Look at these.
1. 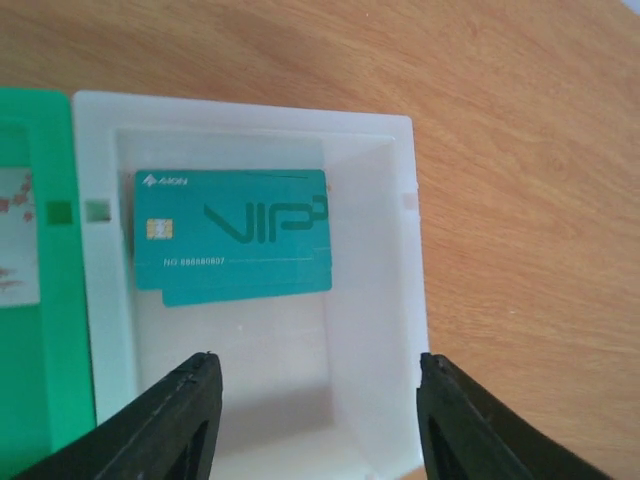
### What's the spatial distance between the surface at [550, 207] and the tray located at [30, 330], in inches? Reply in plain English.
Measured point to point, the surface at [550, 207] and the tray located at [30, 330] are 13.7 inches apart.

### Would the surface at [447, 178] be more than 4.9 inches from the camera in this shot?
yep

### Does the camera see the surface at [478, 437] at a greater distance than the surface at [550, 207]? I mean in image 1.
nope

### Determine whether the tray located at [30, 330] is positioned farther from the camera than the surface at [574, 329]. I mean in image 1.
nope

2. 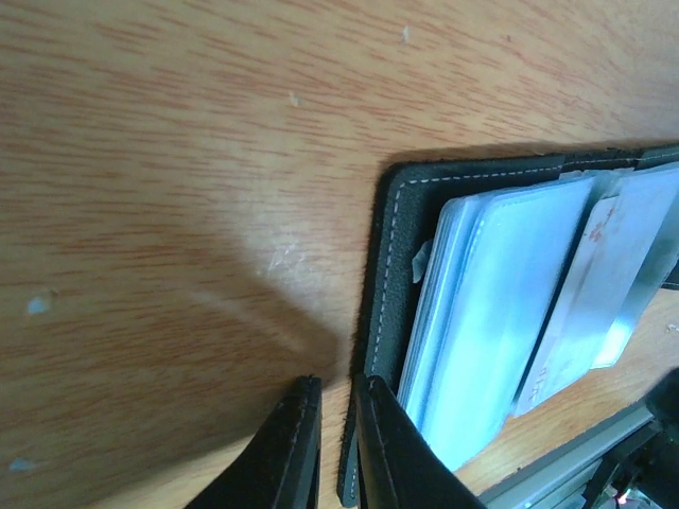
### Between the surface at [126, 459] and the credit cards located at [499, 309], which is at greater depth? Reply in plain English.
Of the two, the surface at [126, 459] and the credit cards located at [499, 309], the farther is the credit cards located at [499, 309].

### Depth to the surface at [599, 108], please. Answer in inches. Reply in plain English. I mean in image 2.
The surface at [599, 108] sits 4.5 inches from the camera.

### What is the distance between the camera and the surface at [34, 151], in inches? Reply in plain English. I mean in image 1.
The distance between the lens and the surface at [34, 151] is 4.3 inches.

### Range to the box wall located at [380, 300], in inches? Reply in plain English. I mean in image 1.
Along the camera's viewing axis, the box wall located at [380, 300] is 6.8 inches out.

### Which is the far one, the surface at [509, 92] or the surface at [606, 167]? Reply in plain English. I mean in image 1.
Comparing the surface at [606, 167] and the surface at [509, 92], the more distant object is the surface at [606, 167].

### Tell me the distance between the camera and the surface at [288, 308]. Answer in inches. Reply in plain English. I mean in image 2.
The camera sees the surface at [288, 308] at a depth of 3.2 inches.

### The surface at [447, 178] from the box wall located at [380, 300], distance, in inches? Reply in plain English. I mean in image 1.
The estimated distance from the box wall located at [380, 300] to the surface at [447, 178] is 5.2 inches.

